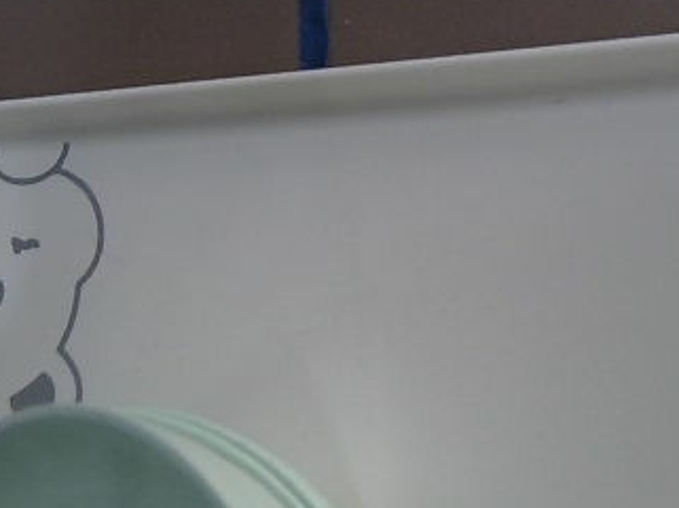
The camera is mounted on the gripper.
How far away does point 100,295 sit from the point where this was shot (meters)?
0.305 m
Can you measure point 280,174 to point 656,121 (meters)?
0.108 m
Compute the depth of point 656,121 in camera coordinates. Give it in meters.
0.270 m
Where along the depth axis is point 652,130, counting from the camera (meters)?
0.270 m
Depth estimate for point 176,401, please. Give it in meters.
0.294 m
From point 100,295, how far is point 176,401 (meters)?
0.042 m
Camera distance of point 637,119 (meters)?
0.271 m
